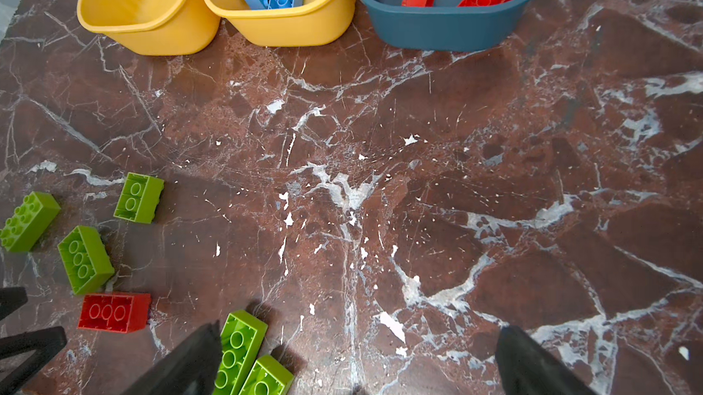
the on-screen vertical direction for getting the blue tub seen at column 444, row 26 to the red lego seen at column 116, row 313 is down
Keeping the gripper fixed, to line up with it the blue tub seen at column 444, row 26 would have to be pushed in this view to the left.
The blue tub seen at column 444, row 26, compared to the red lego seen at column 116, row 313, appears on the right side in the image.
